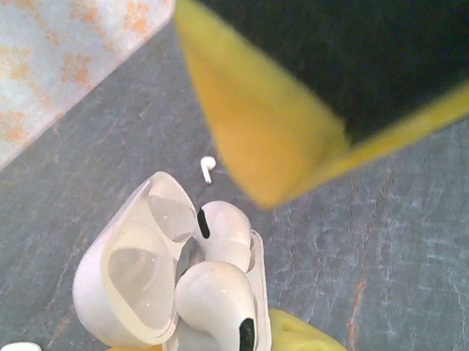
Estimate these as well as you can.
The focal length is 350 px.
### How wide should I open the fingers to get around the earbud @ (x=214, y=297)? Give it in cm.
1.3 centimeters

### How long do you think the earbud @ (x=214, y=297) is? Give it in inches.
0.7 inches

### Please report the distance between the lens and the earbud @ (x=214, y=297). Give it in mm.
63 millimeters

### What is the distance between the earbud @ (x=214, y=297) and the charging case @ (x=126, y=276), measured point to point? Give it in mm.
16 millimeters

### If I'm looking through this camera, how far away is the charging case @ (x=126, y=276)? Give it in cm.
6.2 centimeters

